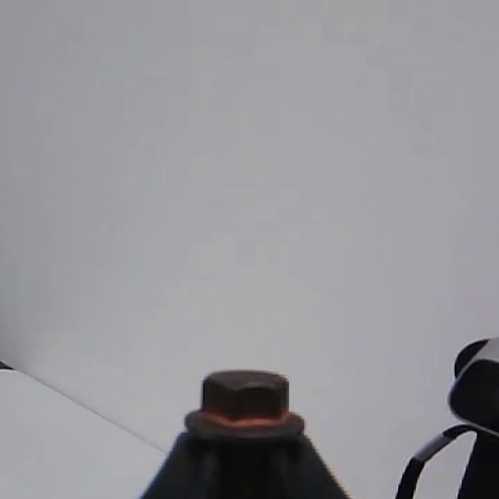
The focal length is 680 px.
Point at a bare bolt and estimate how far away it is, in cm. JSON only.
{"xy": [238, 397], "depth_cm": 10.8}
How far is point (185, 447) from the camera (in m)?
0.109
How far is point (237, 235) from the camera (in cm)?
74.9
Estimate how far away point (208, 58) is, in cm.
75.4
